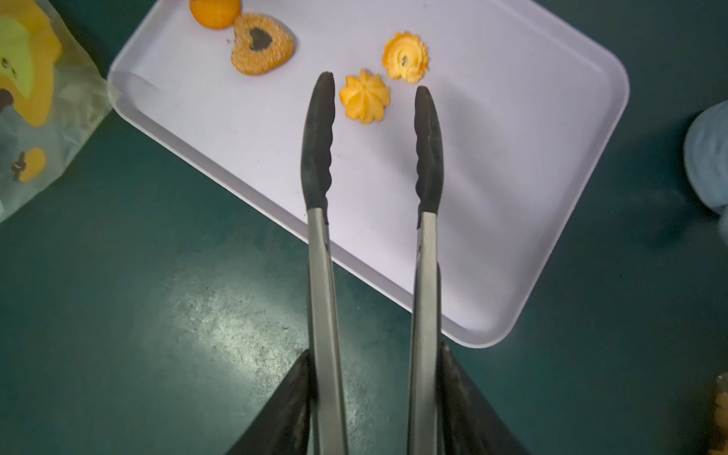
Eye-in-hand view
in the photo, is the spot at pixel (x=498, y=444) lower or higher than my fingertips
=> Lower
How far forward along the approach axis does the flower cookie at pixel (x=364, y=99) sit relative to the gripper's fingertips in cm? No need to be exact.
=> 18 cm
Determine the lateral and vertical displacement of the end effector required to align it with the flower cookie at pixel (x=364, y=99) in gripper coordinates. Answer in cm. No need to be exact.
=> Left 1 cm; up 8 cm
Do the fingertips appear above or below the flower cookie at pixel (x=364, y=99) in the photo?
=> Below
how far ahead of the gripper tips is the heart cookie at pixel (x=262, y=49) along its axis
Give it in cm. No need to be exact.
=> 20 cm
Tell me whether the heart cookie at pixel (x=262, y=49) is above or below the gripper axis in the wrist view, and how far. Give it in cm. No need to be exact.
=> Up 11 cm
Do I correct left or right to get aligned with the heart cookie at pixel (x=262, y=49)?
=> Left
